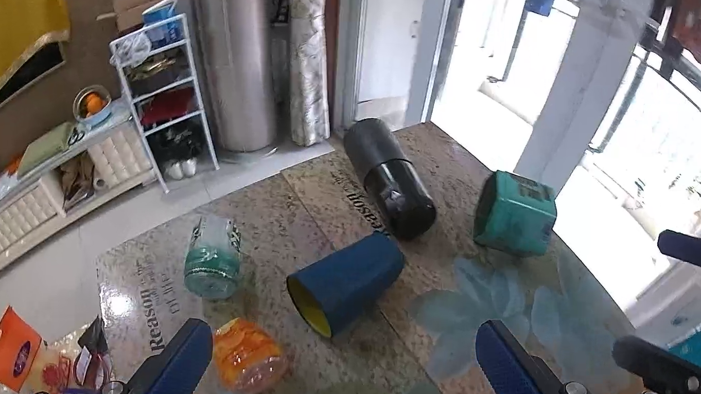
If the aim is to nudge the cup so it ends up further from the teal canister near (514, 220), should the gripper contact the cup on its right or left side from the camera's perspective? Answer: Right.
Which way, left or right, should you tell someone standing in front of the camera and facing it to turn so the teal canister is straight ahead? Answer: Left.
Panning which way, left or right, would carry the white shelf rack near (185, 44) out of view before it ever reaches the centre? Answer: Right.
If the photo is rotated 90 degrees clockwise, which ends up farther right: the cup or the teal canister? Answer: The teal canister.
